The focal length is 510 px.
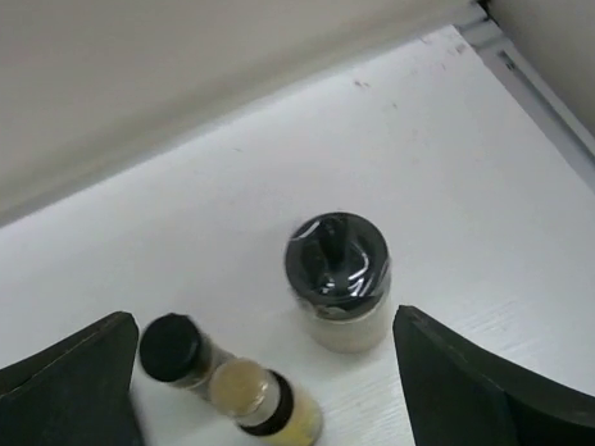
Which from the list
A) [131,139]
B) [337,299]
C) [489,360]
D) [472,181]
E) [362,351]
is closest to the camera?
[489,360]

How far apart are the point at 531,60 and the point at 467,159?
0.478 ft

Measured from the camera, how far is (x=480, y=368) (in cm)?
9.4

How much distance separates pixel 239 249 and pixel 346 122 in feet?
0.512

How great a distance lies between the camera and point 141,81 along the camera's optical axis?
44.9cm

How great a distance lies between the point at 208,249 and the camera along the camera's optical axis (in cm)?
43.6

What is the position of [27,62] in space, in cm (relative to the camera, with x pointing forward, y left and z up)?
(39.0, 21.0, 12.5)

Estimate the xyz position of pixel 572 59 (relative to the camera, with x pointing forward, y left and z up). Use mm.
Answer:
(452, -239, 142)

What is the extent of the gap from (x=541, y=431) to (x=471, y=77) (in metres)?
0.461

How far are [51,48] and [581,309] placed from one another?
17.41 inches

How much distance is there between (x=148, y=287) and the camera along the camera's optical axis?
0.427 m

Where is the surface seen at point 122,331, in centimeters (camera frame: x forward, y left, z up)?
(13.3, 4.7, -2.9)

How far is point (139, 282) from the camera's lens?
430 millimetres

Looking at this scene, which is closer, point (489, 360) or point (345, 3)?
point (489, 360)

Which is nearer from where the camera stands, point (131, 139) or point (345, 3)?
point (345, 3)

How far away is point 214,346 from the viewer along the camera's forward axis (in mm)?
328

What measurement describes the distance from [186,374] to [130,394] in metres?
0.129

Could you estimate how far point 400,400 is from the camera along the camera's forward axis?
1.163ft

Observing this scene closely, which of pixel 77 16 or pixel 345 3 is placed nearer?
pixel 77 16

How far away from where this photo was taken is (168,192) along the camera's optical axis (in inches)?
18.52

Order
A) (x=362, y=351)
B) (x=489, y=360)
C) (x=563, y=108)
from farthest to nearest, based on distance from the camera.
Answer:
1. (x=563, y=108)
2. (x=362, y=351)
3. (x=489, y=360)

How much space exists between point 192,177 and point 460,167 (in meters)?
0.239

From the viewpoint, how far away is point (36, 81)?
407mm
